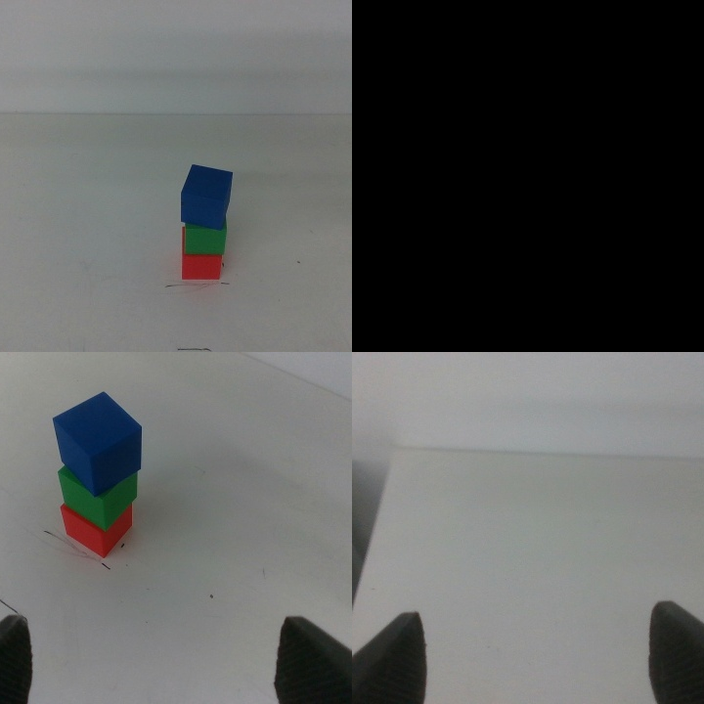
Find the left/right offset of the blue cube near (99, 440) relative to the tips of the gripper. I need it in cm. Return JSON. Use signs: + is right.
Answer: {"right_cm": -3.1}
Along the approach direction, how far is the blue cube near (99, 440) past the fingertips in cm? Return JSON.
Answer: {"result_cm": 22.9}
